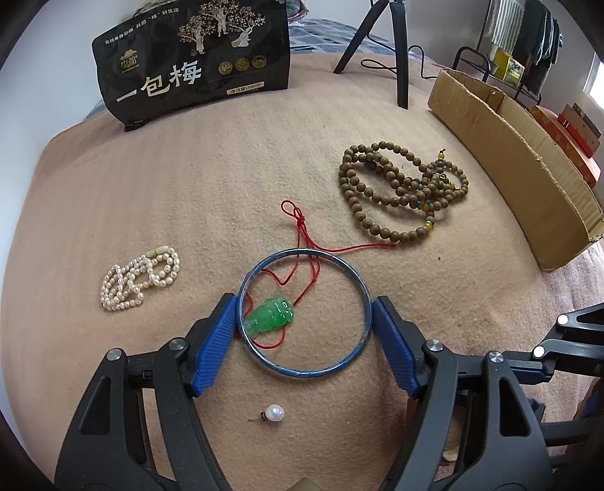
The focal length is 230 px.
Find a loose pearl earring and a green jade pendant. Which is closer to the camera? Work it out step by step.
Loose pearl earring: pixel (273, 412), depth ~ 8.6 cm
Green jade pendant: pixel (269, 317), depth ~ 11.3 cm
Compare the depths: 8.6 < 11.3
Answer: loose pearl earring
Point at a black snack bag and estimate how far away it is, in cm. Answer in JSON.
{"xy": [191, 64], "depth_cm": 18.8}
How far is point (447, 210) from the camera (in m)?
0.154
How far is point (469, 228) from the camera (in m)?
0.146
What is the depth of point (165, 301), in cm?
11.6
